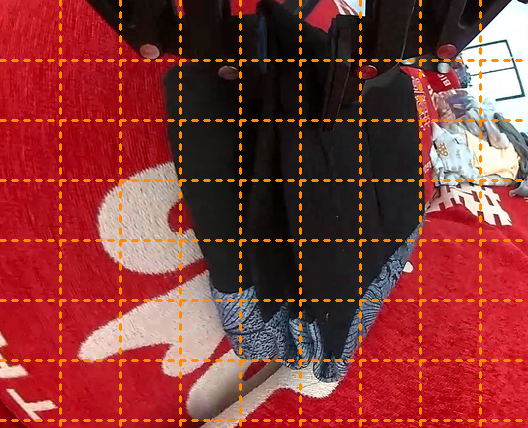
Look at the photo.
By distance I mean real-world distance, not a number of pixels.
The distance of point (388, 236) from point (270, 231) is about 0.14 meters.
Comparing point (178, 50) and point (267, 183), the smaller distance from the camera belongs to point (178, 50).
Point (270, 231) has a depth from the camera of 0.11 meters.
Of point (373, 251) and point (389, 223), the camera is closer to point (373, 251).
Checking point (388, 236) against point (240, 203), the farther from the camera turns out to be point (388, 236).
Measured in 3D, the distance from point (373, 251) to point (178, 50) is 0.17 meters.
